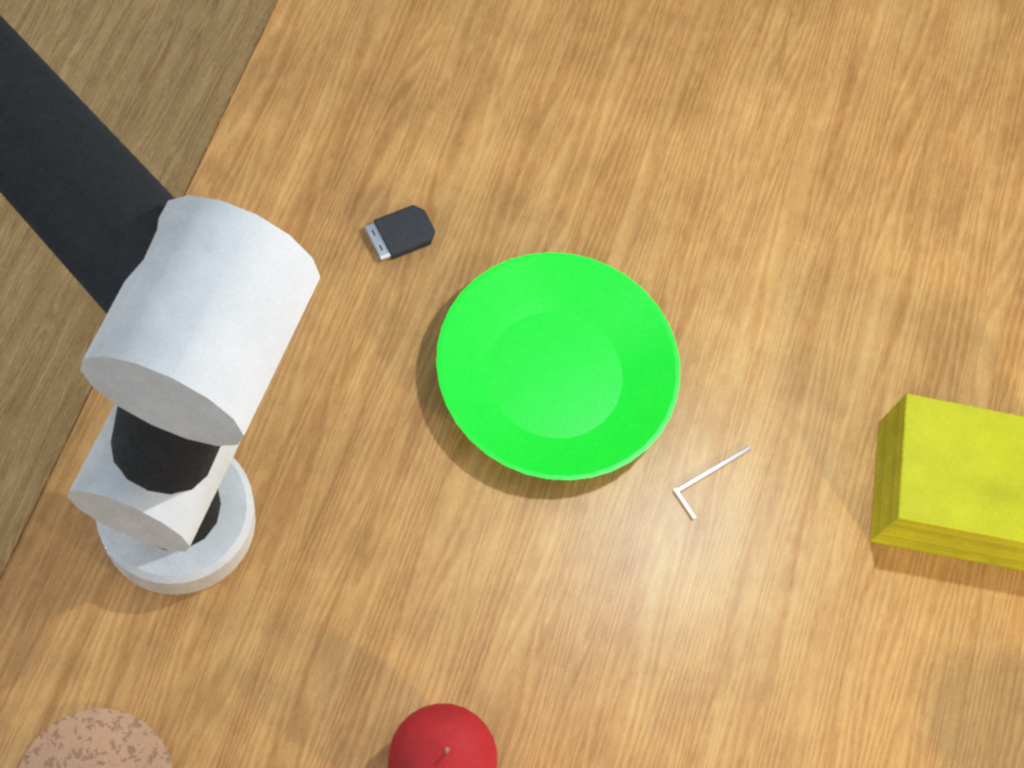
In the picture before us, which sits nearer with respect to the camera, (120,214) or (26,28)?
(120,214)

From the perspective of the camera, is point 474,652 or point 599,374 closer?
point 474,652

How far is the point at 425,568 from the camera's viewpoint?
3.280 feet

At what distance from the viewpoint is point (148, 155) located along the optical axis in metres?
2.09

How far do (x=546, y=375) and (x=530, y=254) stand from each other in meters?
0.09

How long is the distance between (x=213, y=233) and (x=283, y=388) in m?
0.41

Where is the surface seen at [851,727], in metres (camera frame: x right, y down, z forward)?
(0.219, 0.222, 0.992)

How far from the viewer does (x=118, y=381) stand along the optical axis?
64.0cm

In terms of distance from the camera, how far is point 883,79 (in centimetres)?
118.3

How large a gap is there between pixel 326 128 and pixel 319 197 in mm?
57

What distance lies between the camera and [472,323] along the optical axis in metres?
1.05

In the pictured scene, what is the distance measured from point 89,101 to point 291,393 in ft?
4.03

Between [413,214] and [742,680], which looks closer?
[742,680]

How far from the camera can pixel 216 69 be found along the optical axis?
2.15 m

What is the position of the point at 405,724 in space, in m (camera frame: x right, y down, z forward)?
(-0.064, 0.203, 0.917)

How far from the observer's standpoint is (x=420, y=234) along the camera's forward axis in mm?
1077

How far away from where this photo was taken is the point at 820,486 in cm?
105.2

